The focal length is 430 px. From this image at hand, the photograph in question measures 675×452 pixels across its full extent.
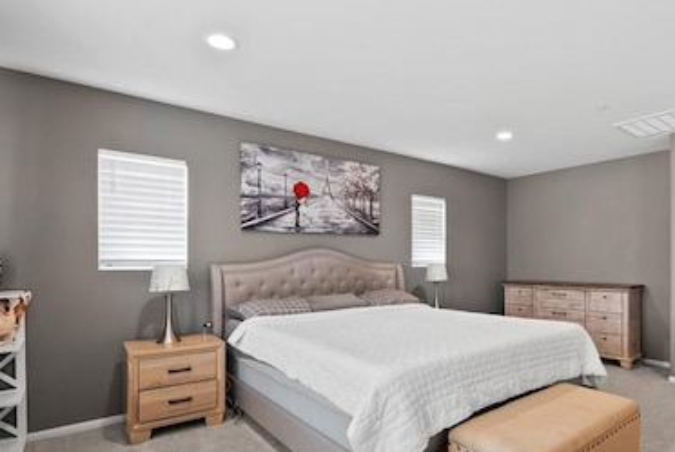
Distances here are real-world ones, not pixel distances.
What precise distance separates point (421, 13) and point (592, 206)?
14.4 ft

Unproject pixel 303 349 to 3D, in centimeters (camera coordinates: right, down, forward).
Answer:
(-18, 77, 264)

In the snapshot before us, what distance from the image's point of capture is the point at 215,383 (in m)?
3.45

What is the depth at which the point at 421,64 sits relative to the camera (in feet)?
10.1

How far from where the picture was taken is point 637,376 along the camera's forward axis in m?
4.17

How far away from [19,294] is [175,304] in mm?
1091

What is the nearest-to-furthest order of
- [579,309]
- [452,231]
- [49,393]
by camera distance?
[49,393] → [579,309] → [452,231]

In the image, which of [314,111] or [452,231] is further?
[452,231]

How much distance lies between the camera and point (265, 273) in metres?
4.28

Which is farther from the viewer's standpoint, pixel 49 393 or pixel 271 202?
pixel 271 202

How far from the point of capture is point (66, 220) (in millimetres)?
3649

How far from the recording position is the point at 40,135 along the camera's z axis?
363 cm

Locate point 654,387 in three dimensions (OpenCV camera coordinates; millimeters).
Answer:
(3217, 1638, 3757)

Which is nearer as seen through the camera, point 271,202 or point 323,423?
point 323,423

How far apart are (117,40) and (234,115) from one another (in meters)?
1.33

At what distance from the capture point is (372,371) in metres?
2.04

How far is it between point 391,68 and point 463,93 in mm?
752

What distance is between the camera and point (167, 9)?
2.66 metres

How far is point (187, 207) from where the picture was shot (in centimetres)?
409

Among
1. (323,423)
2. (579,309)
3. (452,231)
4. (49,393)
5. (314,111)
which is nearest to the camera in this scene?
(323,423)

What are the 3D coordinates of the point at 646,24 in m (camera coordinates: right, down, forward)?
(1.81, -1.16, 2.35)

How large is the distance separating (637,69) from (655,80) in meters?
0.30

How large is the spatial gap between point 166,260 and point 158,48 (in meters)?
1.72
